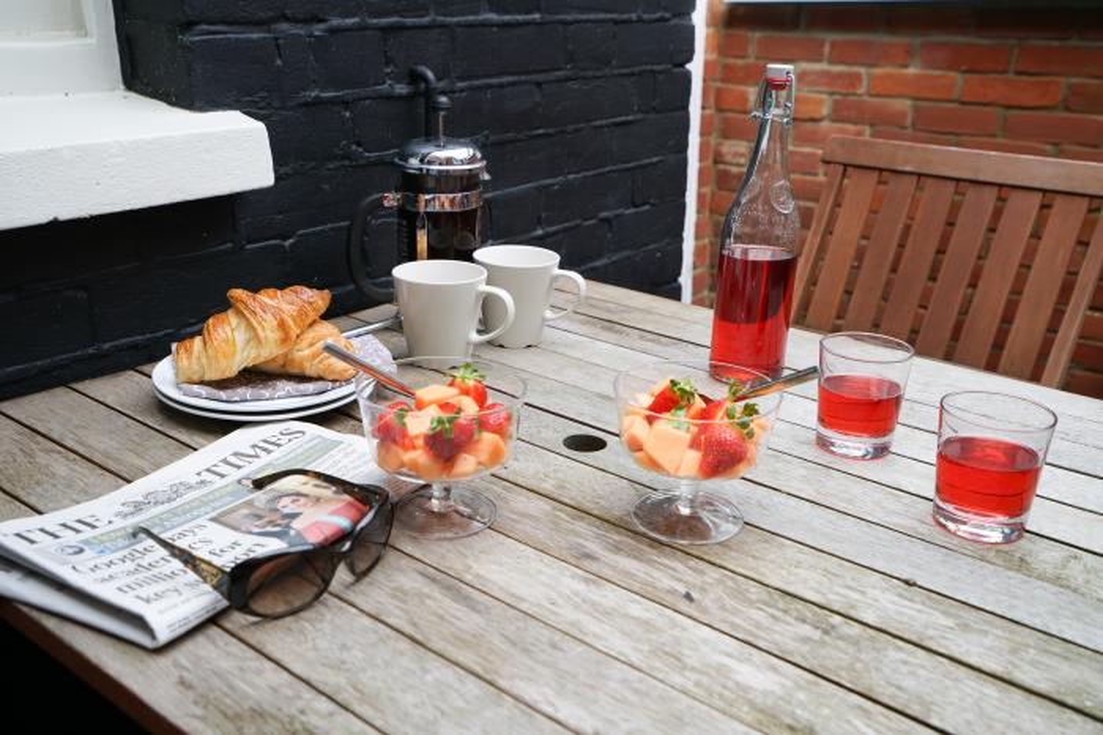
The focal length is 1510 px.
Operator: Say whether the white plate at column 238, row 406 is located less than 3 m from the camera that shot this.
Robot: yes
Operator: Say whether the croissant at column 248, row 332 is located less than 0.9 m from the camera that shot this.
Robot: no
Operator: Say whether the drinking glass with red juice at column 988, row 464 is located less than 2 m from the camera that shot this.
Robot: yes
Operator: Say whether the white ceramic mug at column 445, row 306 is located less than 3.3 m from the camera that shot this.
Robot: yes
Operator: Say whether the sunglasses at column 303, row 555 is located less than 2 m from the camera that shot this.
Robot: yes
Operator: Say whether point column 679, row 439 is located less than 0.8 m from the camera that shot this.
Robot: no
